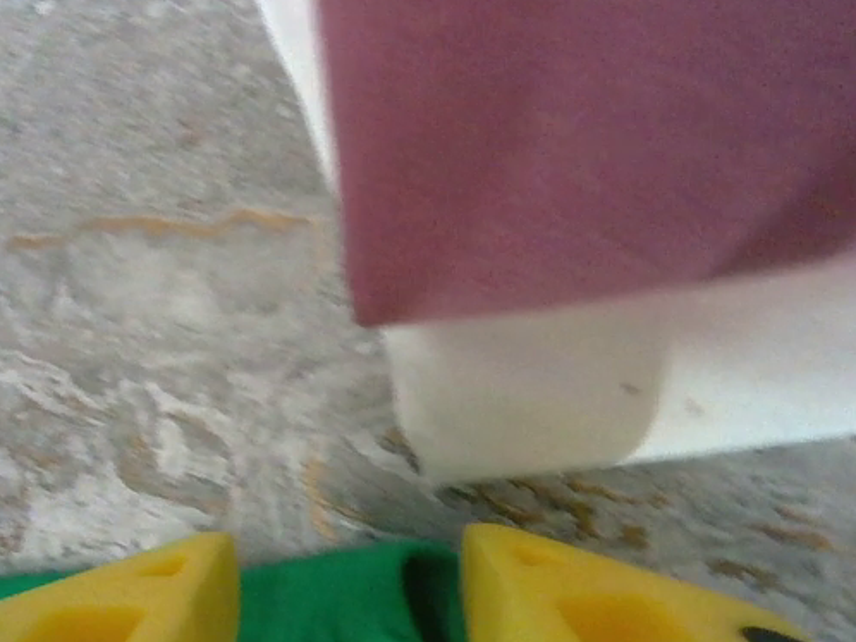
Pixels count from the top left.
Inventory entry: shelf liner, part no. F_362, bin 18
Input: Is the maroon-pink t-shirt at pixel (581, 81) positioned to the left or right of the gripper in this frame? Reply in plain English.
Output: Hmm, right.
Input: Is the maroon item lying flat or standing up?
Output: Lying flat
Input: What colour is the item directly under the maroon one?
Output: White
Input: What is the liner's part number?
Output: F_362
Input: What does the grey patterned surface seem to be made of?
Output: It seems to be made of stone or a stone-effect material.
